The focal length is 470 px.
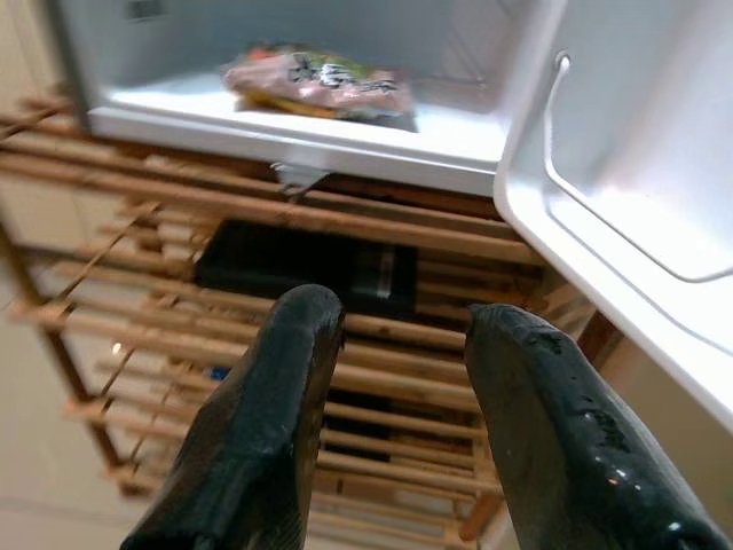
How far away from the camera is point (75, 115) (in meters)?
0.385

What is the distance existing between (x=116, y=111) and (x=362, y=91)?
0.209 metres

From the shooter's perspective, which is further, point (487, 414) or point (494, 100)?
point (494, 100)

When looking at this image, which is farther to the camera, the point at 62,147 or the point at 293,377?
the point at 62,147

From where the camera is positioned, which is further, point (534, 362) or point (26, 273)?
point (26, 273)

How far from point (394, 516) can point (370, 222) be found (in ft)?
2.018

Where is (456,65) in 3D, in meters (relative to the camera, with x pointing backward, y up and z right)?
(-0.511, 0.229, 0.100)

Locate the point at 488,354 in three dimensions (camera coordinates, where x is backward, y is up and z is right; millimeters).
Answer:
(-90, -16, 24)

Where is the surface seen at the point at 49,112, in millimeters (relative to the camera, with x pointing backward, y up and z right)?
(-420, 146, -292)

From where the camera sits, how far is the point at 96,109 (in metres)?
0.385

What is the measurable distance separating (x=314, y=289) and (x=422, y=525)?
32.54 inches

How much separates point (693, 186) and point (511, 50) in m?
0.305

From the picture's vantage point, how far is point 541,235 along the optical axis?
0.251 m

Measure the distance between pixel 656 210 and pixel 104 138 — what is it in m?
0.420

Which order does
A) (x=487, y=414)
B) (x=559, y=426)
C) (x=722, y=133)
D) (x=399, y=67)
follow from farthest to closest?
(x=399, y=67) → (x=722, y=133) → (x=487, y=414) → (x=559, y=426)

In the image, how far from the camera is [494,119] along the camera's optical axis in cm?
43.7

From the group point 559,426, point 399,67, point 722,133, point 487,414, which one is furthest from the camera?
point 399,67

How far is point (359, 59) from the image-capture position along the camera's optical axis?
20.27 inches

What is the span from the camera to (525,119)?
0.235 metres

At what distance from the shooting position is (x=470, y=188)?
38.0 centimetres

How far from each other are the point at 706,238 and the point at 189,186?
0.347 metres

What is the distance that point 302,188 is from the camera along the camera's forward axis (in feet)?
1.217

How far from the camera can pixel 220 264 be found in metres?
0.516
